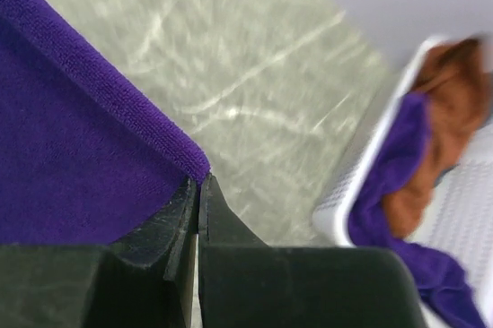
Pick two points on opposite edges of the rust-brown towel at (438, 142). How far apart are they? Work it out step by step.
Actual size ≈ 25.4 cm
Opposite edges: (416, 228), (466, 39)
Size in pixels = √((466 − 416)² + (228 − 39)²) = 196 px
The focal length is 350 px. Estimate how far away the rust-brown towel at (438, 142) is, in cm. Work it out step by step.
Depth = focal length × actual size ÷ size in pixels = 350 × 25.4 ÷ 196 = 45.4 cm
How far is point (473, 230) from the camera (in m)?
0.52
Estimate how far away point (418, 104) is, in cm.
44.7
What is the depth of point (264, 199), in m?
0.47
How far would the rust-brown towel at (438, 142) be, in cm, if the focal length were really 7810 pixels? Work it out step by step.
Depth = focal length × actual size ÷ size in pixels = 7810 × 25.4 ÷ 196 = 1012.1 cm
